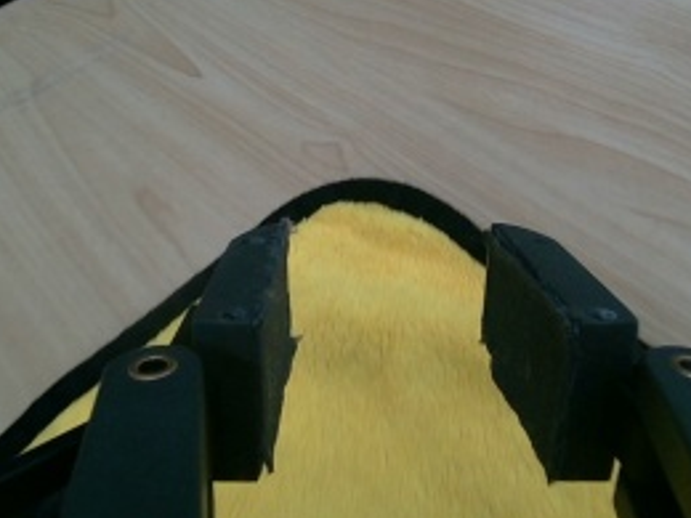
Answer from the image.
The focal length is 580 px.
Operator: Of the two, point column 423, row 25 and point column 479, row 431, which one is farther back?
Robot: point column 423, row 25
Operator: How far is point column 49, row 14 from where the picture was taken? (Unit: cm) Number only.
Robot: 27.9
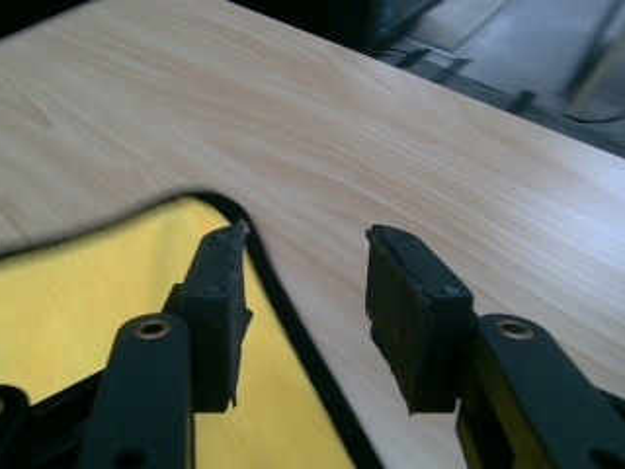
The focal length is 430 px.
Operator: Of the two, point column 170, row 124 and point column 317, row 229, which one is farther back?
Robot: point column 170, row 124
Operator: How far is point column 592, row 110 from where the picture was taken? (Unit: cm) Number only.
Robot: 136.1
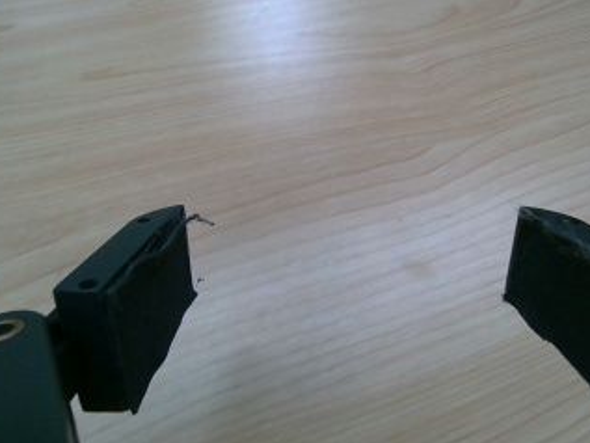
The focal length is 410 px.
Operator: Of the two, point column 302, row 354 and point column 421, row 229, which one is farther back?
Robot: point column 421, row 229
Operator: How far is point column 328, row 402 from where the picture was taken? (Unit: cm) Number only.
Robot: 13.3
